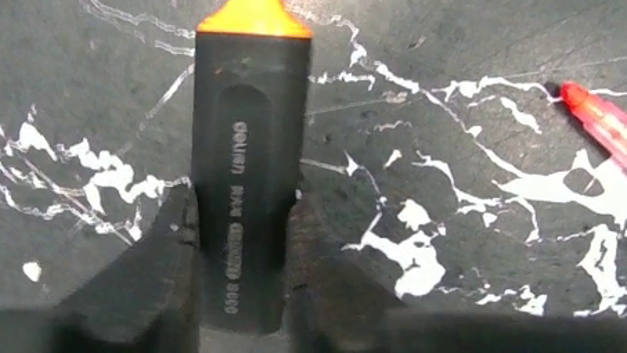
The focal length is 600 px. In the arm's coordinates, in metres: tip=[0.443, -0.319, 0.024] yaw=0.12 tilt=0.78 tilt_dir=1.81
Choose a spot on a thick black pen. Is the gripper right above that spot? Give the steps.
Thick black pen: pixel (248, 165)
Going straight down, the gripper lands at: (246, 200)
Error right in the image ≈ 0.003 m
Error up in the image ≈ 0.012 m
Image right, in the arm's axes = (cos(yaw), sin(yaw)) = (cos(0.12), sin(0.12)) = (0.993, 0.120)
Image up, in the arm's axes = (-sin(yaw), cos(yaw)) = (-0.120, 0.993)
Move = error right * image right + error up * image up = 0.003 * (0.993, 0.120) + 0.012 * (-0.120, 0.993) = (0.002, 0.012) m
New position = tip + move = (0.443, -0.319) + (0.002, 0.012) = (0.445, -0.307) m
Length of the move = sqrt(0.002^2 + 0.012^2) = 0.012 m
Lined up (within 0.02 m)? 0.012 < 0.02, so yes
